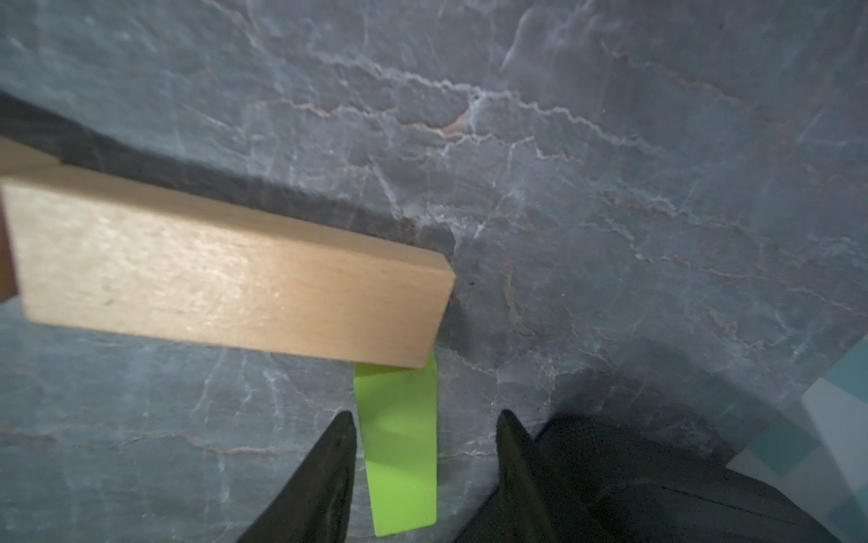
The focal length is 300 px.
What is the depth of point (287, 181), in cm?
7.6
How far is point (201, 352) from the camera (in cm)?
9.2
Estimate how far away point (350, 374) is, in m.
0.104
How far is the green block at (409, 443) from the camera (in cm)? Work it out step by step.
True size ≈ 2.5 cm
Opposite edges: (363, 450), (437, 439)
Size in the image = sqrt((437 - 363)^2 + (450 - 439)^2) = 75 px
Distance from the camera = focal length * true size / size in the image = 300 * 2.5 / 75 = 10.0 cm
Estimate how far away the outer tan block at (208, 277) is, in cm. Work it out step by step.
True size ≈ 3.2 cm
Opposite edges: (192, 341), (228, 203)
Size in the image = sqrt((228 - 192)^2 + (341 - 203)^2) = 143 px
Distance from the camera = focal length * true size / size in the image = 300 * 3.2 / 143 = 6.7 cm
